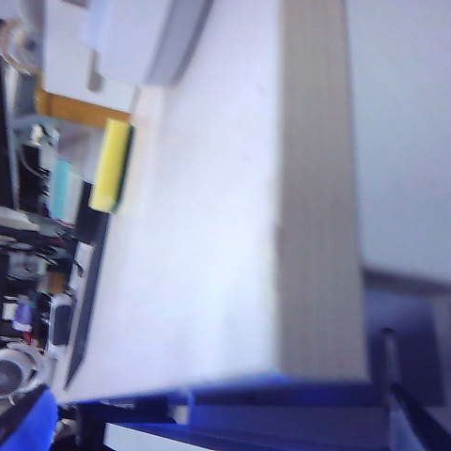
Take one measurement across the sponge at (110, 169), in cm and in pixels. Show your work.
Actual span ≈ 11.2 cm
Edges: (101, 210), (121, 121)
Span in pixels = √((121 − 101)² + (210 − 121)²) = 91 px
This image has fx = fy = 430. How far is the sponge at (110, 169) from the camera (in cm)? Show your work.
Distance = focal length × actual span / span in pixels = 430 × 11.2 / 91 = 52.9 cm
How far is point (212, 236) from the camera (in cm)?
14.3
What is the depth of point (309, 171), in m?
0.102
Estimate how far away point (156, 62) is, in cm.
25.4
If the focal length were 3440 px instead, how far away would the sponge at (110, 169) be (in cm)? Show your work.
Distance = focal length × actual span / span in pixels = 3440 × 11.2 / 91 = 423.4 cm
